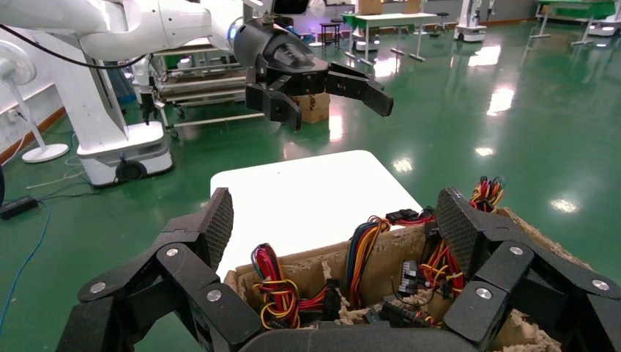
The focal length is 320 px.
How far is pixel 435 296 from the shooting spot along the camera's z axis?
0.370 metres

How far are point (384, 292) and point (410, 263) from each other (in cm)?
6.7

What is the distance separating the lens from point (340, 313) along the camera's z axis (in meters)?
0.343

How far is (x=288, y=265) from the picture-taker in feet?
1.330

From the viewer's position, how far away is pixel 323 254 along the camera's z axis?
42.5cm

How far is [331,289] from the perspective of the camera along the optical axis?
36.7 cm

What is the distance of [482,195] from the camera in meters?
0.431

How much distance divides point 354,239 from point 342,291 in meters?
0.072

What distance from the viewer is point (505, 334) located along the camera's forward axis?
0.360 meters

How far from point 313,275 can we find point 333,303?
2.45 inches

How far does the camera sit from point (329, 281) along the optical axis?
1.240 ft

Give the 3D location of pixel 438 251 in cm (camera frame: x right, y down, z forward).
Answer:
(15.0, 8.6, 38.0)

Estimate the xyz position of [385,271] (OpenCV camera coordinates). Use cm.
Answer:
(10.3, 13.0, 45.0)

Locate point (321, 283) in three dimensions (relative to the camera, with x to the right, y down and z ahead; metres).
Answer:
(0.011, 0.136, 0.418)

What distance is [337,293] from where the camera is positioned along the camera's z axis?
0.363 m
